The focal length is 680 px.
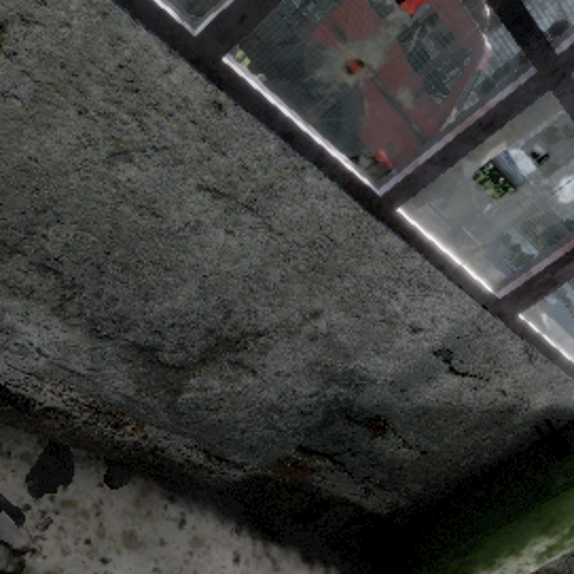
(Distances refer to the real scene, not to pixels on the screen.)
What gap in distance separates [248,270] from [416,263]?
3.26 ft

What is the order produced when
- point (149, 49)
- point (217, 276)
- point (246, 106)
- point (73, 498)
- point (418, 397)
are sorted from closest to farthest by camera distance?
point (149, 49) < point (246, 106) < point (217, 276) < point (73, 498) < point (418, 397)

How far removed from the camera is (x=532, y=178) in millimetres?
33620

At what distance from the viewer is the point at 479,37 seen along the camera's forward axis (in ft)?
28.8

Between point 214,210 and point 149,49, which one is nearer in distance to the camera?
point 149,49

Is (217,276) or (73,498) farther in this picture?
(73,498)

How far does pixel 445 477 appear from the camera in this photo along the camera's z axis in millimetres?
5924

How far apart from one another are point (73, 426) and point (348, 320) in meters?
1.90

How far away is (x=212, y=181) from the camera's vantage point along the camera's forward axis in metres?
3.50

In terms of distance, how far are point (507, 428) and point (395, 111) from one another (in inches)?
211

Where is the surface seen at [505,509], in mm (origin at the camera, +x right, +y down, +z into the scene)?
(1887, 1898, 5653)

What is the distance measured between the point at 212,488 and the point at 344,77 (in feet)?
20.1

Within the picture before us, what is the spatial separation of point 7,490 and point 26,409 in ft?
1.53

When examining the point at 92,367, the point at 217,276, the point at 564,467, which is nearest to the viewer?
the point at 217,276

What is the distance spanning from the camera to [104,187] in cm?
347

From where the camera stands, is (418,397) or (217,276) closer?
(217,276)

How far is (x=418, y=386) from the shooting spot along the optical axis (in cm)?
493

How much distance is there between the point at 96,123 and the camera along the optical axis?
3.22 m

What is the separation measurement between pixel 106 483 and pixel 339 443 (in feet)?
5.39

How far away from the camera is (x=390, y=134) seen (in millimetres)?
9504

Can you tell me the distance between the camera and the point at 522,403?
5.28 metres

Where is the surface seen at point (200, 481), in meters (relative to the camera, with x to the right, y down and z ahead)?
(-0.60, 1.45, 5.40)

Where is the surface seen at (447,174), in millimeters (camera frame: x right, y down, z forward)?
(2604, -1807, 10473)
